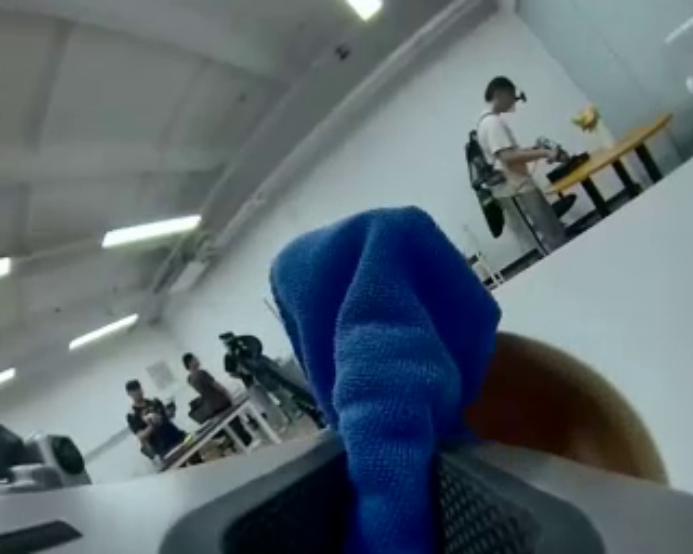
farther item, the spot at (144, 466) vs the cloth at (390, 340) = the spot at (144, 466)
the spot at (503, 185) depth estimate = 2.2 m
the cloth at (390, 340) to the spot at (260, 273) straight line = 5.2 m
